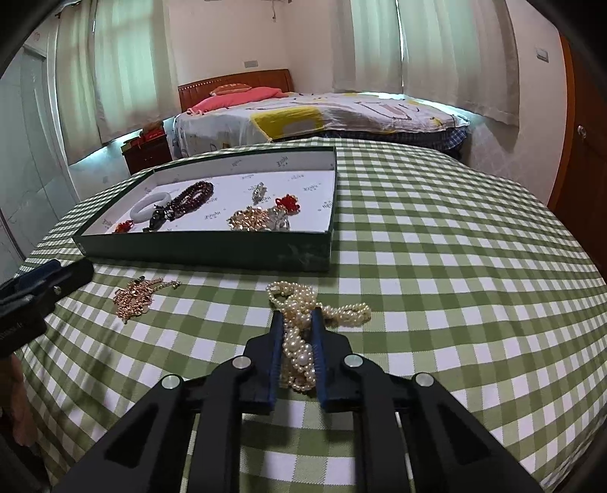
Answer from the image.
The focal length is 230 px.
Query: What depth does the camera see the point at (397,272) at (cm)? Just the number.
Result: 15.9
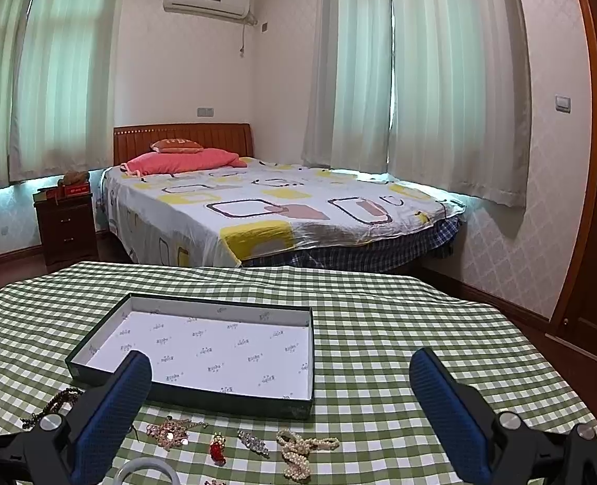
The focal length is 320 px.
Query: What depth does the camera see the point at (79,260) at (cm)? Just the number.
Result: 196.4
